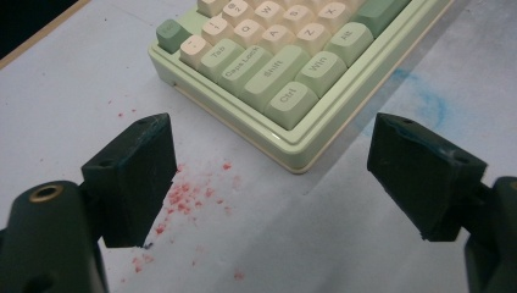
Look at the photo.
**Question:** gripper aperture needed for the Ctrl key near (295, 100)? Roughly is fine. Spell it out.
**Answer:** Two centimetres

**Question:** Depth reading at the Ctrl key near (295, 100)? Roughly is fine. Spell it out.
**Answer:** Thirteen centimetres

